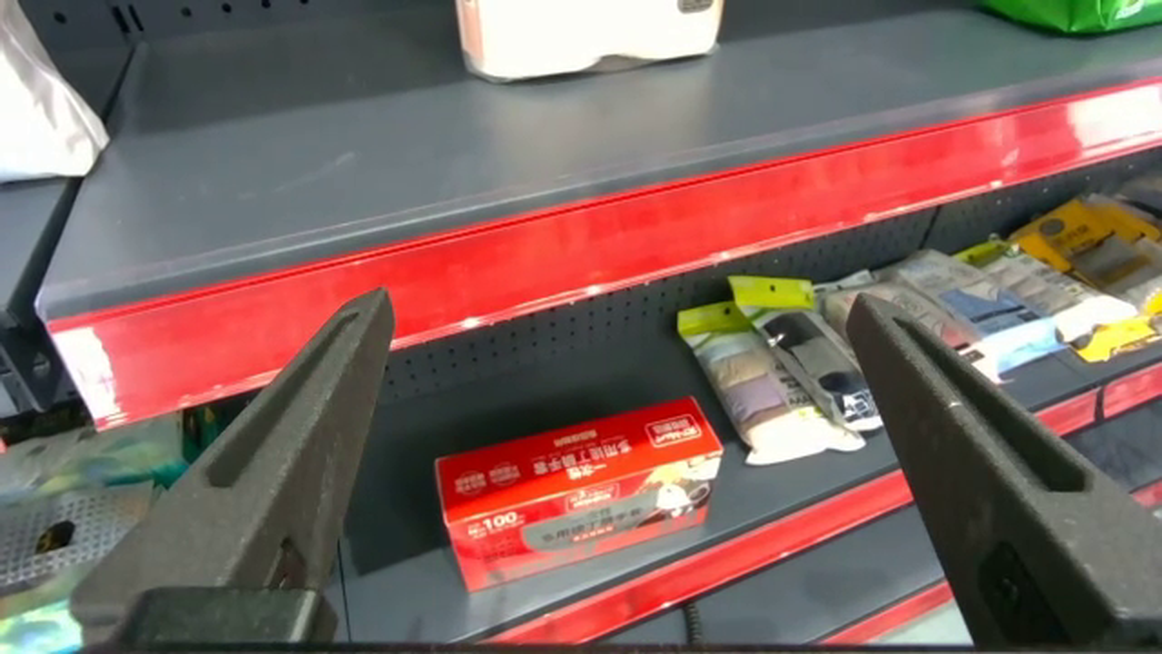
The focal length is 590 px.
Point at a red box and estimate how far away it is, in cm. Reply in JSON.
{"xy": [578, 491], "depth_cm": 49.6}
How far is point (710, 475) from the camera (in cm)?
53.6
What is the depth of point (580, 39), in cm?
32.9
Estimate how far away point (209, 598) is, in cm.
6.4
